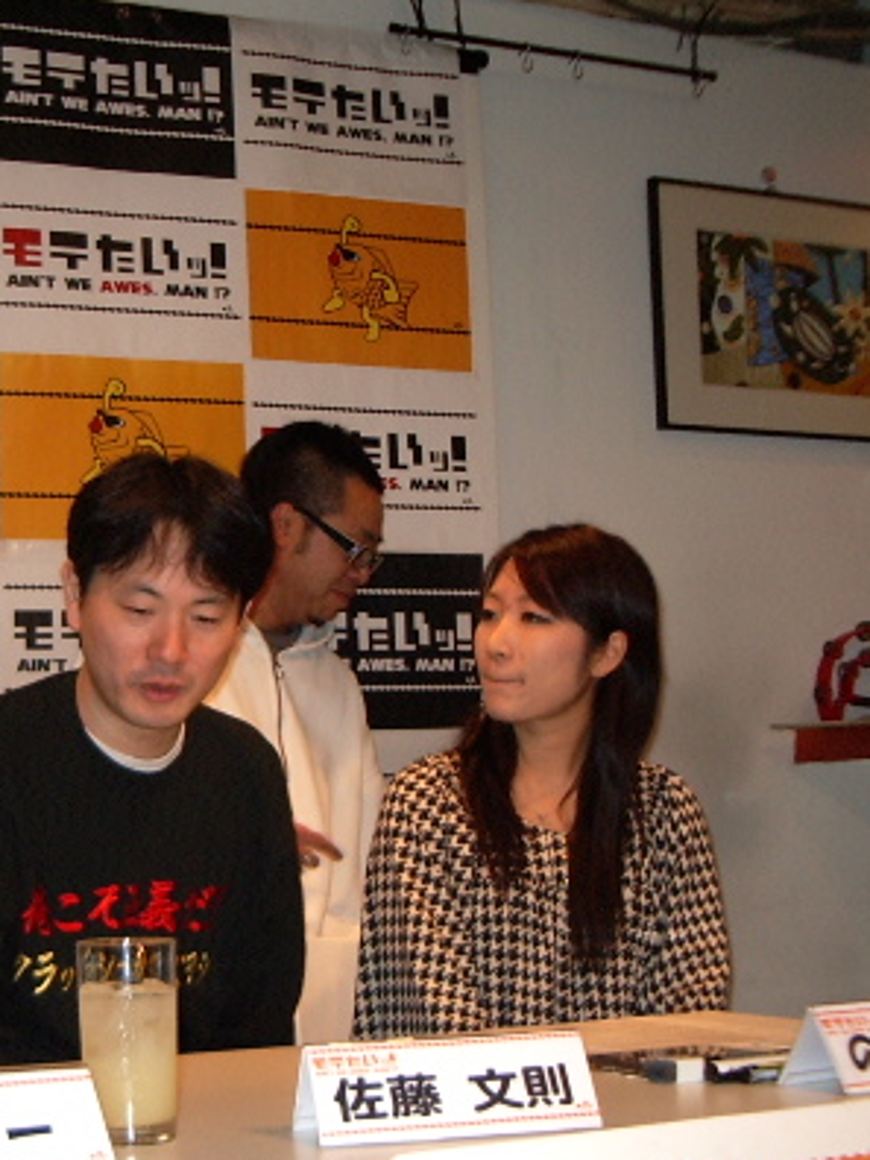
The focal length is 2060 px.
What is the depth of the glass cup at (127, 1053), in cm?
149.0
